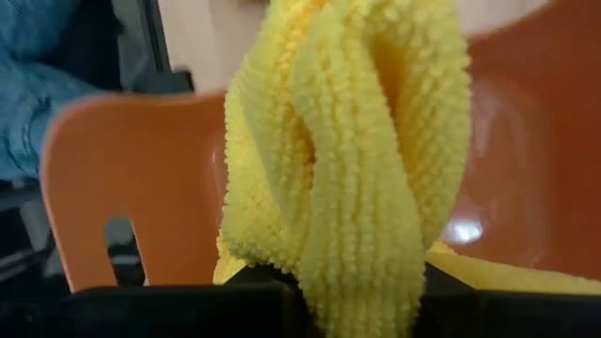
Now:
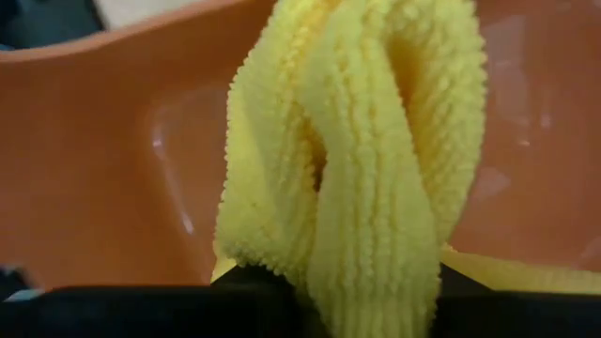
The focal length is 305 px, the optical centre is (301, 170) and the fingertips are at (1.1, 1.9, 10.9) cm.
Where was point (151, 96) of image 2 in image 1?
[210, 127]
